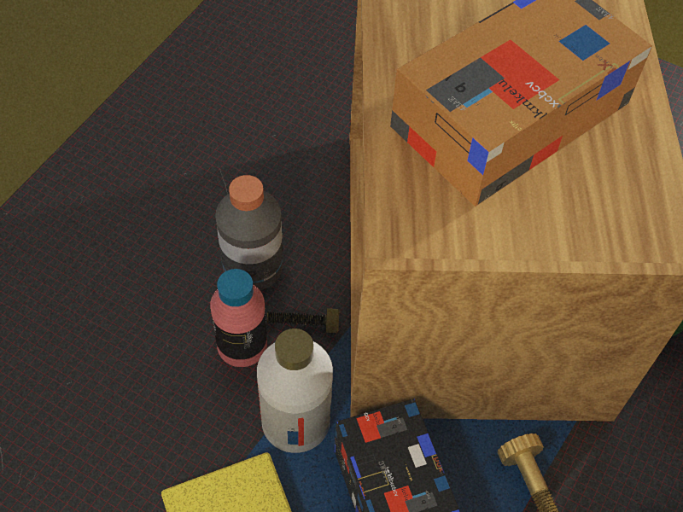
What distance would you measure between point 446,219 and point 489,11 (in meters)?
0.219

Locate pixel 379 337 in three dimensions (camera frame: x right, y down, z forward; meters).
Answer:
(0.029, 0.063, 0.733)

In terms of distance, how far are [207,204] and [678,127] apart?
0.528 m

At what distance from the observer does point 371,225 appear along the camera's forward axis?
2.201 feet

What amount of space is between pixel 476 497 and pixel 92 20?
177.3 cm

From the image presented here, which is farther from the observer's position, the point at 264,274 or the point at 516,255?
the point at 264,274

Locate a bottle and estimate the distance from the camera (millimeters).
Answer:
(294, 392), 751 millimeters

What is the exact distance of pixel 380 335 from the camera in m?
0.730

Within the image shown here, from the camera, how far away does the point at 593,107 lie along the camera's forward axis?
0.697 metres

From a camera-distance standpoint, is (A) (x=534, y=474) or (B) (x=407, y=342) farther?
(A) (x=534, y=474)

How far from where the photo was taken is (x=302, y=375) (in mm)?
746

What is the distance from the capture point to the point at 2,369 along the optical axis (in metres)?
0.877

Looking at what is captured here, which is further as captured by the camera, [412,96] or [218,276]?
[218,276]

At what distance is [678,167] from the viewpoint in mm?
708

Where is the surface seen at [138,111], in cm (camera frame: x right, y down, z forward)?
(-22.4, -16.0, 105.2)

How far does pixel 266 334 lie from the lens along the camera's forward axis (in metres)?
0.884

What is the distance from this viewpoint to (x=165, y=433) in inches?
33.38

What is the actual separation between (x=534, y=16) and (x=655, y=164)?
0.142 meters
